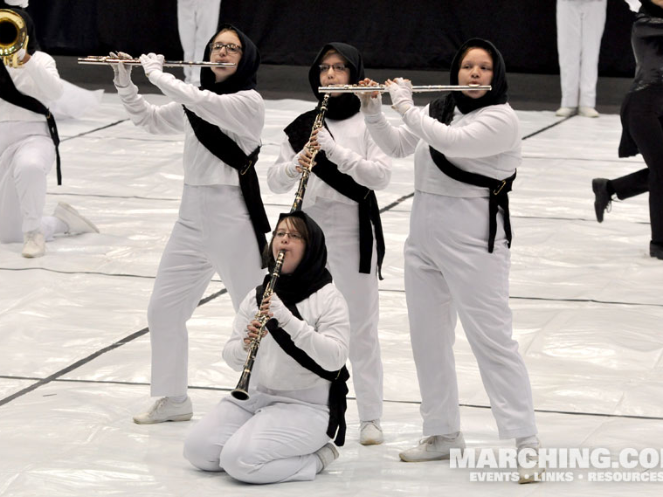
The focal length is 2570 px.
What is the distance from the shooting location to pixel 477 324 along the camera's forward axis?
28.5 feet

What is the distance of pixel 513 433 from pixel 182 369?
1.73m

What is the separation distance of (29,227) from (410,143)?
6152 millimetres

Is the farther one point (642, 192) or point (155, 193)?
point (155, 193)

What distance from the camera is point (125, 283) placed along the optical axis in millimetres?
14026

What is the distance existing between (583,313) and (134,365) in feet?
8.97

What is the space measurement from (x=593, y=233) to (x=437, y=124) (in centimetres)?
807

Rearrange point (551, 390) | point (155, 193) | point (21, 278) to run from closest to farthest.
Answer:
point (551, 390) < point (21, 278) < point (155, 193)

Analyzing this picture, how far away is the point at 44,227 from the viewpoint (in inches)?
619

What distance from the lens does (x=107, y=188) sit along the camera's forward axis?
1886 cm

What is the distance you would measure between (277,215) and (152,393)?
23.6 ft

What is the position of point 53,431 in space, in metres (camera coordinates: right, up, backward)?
(-1.04, -0.69, -9.67)

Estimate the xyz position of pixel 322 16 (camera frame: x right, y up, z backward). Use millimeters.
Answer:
(-98, 2609, -28891)

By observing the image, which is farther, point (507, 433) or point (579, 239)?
point (579, 239)

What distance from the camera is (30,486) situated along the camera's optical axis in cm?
843

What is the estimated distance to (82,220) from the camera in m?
16.2

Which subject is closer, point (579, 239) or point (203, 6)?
point (579, 239)

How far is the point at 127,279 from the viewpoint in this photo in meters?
14.2

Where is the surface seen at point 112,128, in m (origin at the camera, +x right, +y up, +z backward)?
(-1.98, 1.08, -23.27)

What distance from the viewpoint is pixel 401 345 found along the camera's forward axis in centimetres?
1194

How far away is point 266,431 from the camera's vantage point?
8.50 m

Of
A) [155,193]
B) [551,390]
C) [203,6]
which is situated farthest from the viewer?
[203,6]

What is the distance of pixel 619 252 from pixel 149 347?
4567 millimetres
